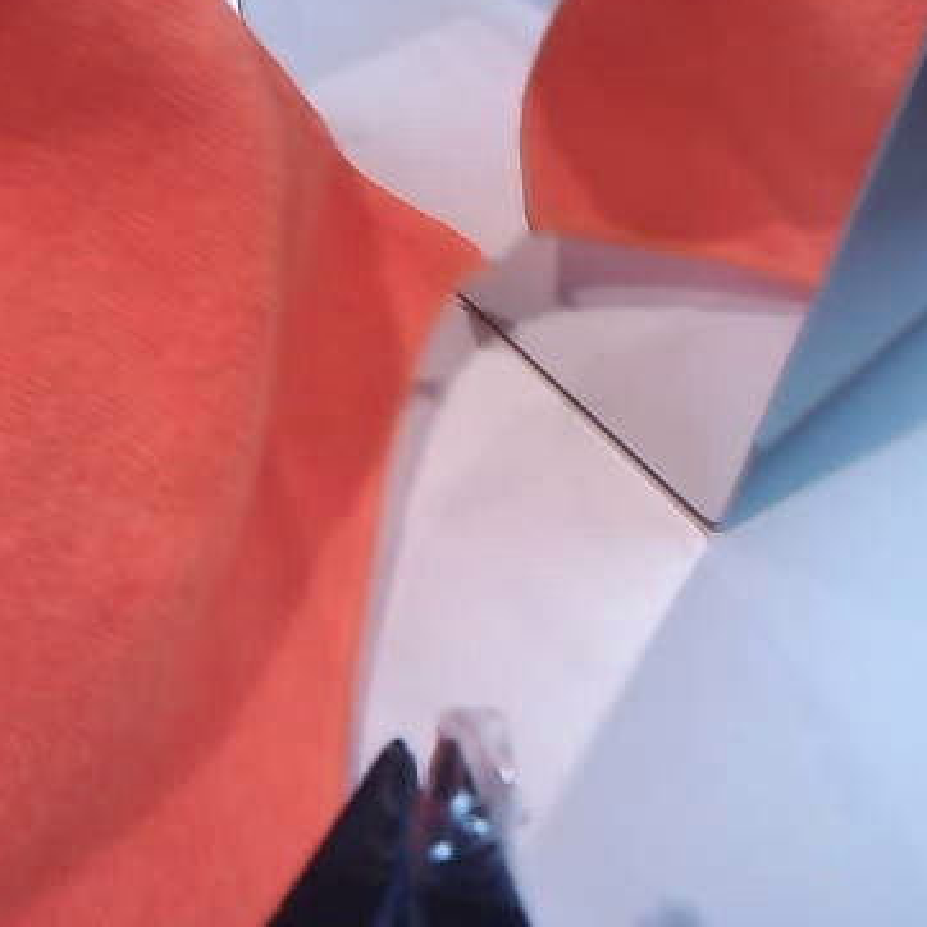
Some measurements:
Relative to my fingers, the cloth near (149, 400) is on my left.
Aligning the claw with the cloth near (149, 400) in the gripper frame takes 7.2 cm left and 5.7 cm down.
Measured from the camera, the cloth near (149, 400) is 23.5 cm away.
